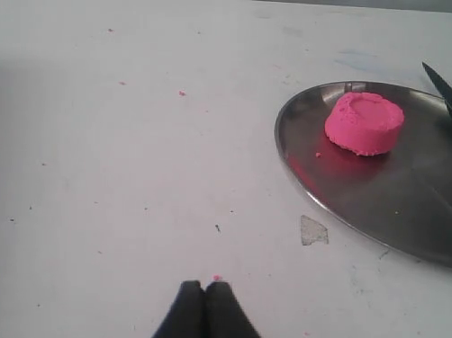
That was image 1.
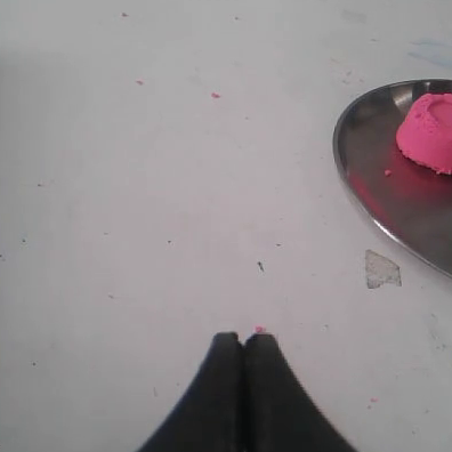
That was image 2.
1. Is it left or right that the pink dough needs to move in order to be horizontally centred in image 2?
left
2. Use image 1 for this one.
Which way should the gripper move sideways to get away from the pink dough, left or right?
left
